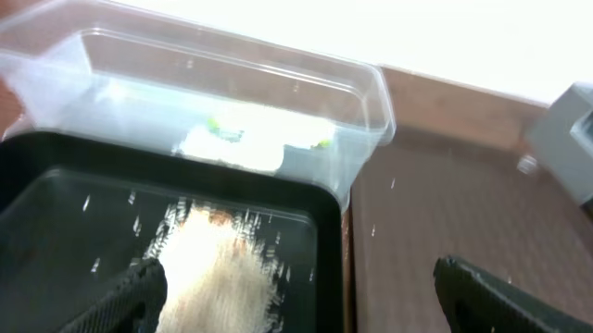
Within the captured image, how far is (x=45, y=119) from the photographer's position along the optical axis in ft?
0.834

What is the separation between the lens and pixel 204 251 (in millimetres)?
239

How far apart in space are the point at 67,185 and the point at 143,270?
0.776 feet

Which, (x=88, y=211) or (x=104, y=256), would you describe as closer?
(x=104, y=256)

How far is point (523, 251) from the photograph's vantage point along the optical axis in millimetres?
318

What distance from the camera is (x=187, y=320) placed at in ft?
0.668

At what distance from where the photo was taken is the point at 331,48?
0.579 metres

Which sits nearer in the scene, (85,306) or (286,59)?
(85,306)

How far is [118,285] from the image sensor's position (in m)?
0.073

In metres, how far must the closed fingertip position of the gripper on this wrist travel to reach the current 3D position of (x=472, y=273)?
0.050

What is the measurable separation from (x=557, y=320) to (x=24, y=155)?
1.098 ft

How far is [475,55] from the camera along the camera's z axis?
0.569 m

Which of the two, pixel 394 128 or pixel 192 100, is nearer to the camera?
pixel 192 100

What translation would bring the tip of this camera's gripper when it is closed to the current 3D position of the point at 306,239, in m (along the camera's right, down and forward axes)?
(0.008, 0.031, 0.176)

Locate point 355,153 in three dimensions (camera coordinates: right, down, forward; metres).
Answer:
(0.046, -0.011, 0.248)

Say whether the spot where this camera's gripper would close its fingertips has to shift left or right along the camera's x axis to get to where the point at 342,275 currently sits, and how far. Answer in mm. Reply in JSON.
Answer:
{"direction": "right", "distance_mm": 31}

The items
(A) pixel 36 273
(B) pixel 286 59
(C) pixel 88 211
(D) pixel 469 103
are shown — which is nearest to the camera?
(A) pixel 36 273

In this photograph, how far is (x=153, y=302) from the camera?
0.290 ft

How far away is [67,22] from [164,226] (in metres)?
0.228

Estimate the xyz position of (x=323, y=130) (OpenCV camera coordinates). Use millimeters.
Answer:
(19, -28, 231)

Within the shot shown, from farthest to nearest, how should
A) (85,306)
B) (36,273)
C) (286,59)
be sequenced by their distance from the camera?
(286,59) → (36,273) → (85,306)

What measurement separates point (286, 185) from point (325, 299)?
9.9 cm

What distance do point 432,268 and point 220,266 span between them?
0.624 feet

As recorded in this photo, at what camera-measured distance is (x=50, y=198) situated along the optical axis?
0.811 ft

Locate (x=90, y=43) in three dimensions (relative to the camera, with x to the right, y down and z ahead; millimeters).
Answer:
(-226, -134, 323)

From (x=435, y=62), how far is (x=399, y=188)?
0.362m

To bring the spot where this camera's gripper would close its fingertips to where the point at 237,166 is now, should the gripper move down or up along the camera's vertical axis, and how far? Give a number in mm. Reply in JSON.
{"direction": "up", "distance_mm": 34}
